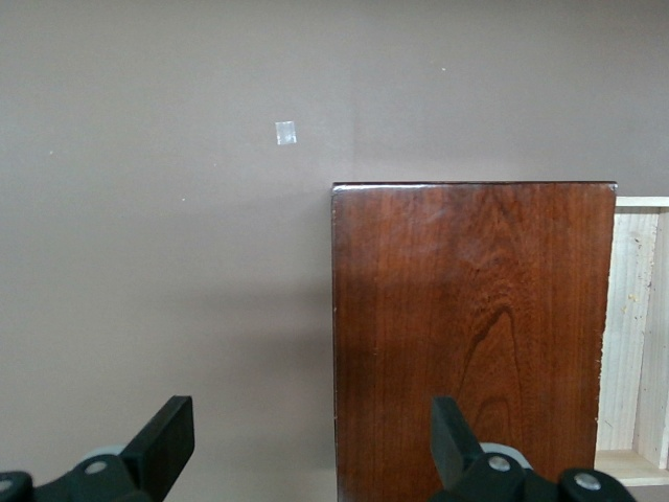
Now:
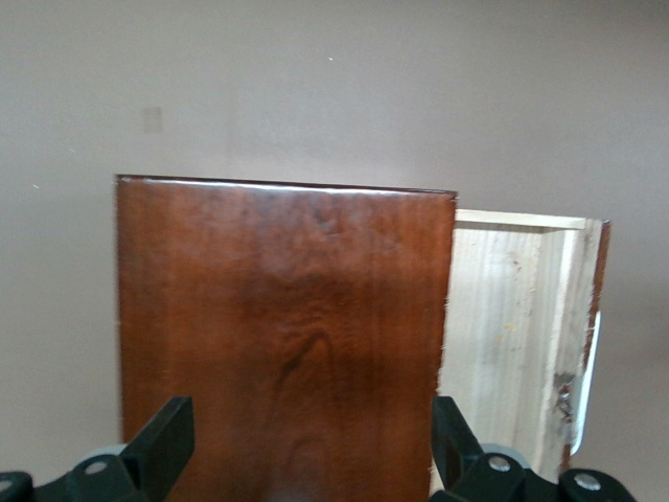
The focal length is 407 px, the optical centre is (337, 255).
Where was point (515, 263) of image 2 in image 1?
[636, 240]
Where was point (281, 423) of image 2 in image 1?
[471, 386]
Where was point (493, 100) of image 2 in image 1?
[589, 97]
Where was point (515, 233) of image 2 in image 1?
[636, 215]
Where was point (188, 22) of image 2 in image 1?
[316, 44]
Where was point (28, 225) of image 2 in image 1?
[177, 234]
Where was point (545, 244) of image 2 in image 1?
[663, 223]
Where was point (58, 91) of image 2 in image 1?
[202, 113]
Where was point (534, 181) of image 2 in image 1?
[627, 168]
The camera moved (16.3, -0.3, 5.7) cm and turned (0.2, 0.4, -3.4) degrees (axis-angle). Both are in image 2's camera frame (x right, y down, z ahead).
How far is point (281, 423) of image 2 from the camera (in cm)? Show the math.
Same point in image 1: (471, 386)
Lens distortion: small
With the camera's turn undone = (471, 386) rotated by (-0.2, -0.4, 3.4) degrees = (460, 395)
Parallax in x = 460 − 281 = 179 px
Pixels from centre = 460 − 337 = 123 px
Depth = (focal length × move right − pixels from centre × move ahead) / parallax = (407 × 16.3 − 123 × 5.7) / 179 = (6634.1 − 701.1) / 179 = 5933 / 179 = 33.1 cm
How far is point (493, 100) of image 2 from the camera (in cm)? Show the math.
Same point in image 1: (589, 97)
Lens distortion: small
With the camera's turn undone = (589, 97) rotated by (-0.2, -0.4, 3.4) degrees = (594, 114)
Parallax in x = 594 − 493 = 101 px
Pixels from centre = 594 − 337 = 257 px
Depth = (focal length × move right − pixels from centre × move ahead) / parallax = (407 × 16.3 − 257 × 5.7) / 101 = (6634.1 − 1464.9) / 101 = 5169.2 / 101 = 51.2 cm
